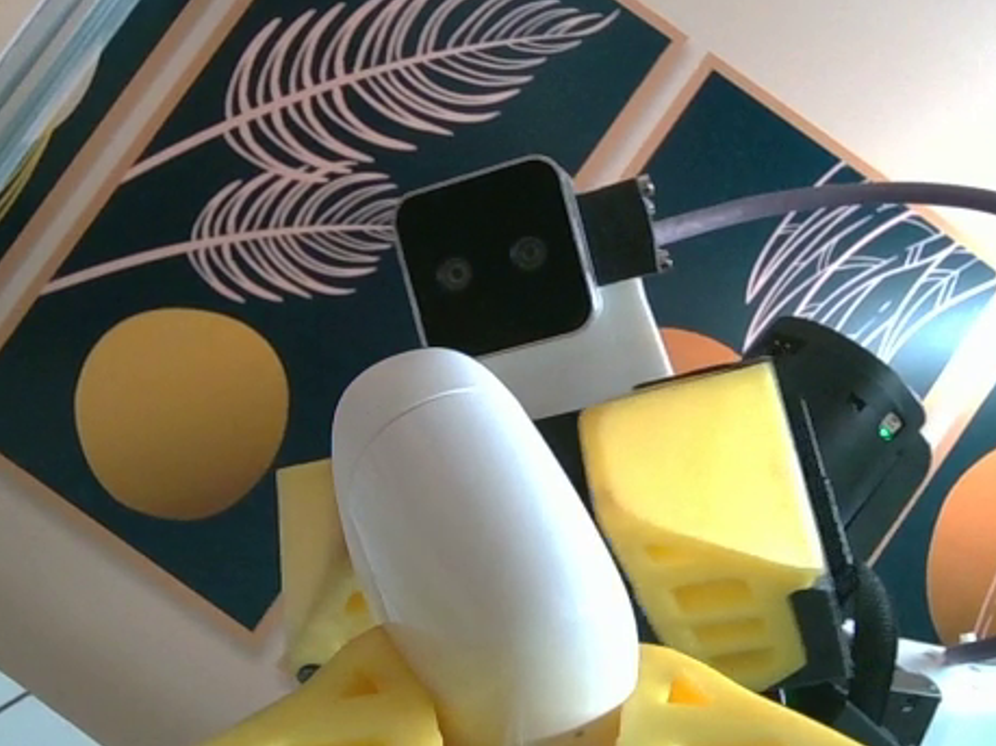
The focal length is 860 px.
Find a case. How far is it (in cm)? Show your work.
Position in the image: (489, 577)
Edges: (384, 629), (593, 522)
Apparent span = sqrt((593 - 384)^2 + (629 - 522)^2) = 235 px
Physical span: about 2.2 cm
Distance = focal length * physical span / apparent span = 860 * 2.2 / 235 = 8.1 cm
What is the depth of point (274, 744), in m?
0.071
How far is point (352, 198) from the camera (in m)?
0.720
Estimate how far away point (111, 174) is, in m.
0.715
